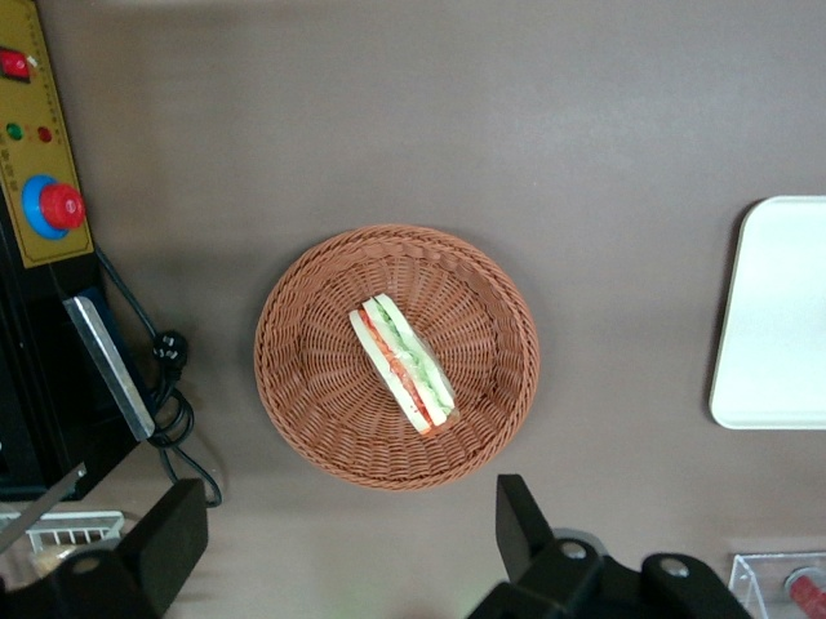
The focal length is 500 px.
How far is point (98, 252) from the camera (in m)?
0.53
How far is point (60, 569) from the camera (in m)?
0.10
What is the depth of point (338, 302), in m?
0.54
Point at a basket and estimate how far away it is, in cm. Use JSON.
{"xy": [310, 387], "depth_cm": 56.9}
